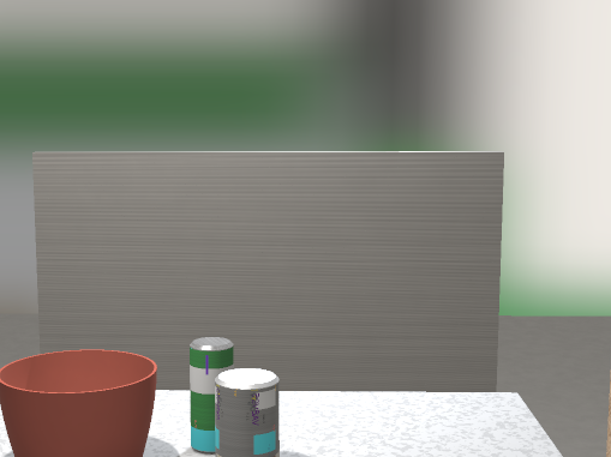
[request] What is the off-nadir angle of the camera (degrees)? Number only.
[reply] 82
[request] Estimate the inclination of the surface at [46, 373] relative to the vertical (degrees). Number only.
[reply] 6
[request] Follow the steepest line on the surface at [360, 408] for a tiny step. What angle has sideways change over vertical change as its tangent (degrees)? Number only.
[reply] 90
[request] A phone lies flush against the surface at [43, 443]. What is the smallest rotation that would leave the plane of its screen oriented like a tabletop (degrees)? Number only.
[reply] 79
